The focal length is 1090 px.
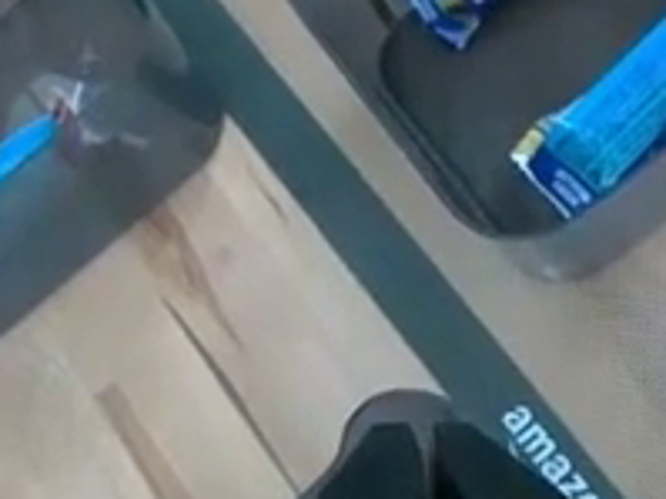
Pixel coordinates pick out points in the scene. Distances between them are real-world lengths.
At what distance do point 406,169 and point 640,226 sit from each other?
89 mm

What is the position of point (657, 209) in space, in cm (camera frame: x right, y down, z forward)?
(10.3, -1.3, 34.9)

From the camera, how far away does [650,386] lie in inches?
13.82

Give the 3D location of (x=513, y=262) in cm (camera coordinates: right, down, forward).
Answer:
(6.2, 0.5, 37.7)

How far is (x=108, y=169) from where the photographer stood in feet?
1.288

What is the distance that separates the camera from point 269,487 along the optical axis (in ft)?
1.255

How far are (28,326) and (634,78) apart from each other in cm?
24.6

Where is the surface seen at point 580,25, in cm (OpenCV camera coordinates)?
(8.7, -7.9, 38.8)

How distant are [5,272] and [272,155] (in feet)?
0.356

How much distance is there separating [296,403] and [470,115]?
0.393 feet

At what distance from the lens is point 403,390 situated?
1.235 feet

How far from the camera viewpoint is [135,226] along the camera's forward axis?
16.89 inches

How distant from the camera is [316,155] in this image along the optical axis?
41.3 cm

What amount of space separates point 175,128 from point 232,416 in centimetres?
10.6

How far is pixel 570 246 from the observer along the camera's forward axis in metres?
0.347

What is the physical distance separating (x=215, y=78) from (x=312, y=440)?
0.150 m

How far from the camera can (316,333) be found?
39.3 cm

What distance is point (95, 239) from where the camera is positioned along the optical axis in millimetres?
421
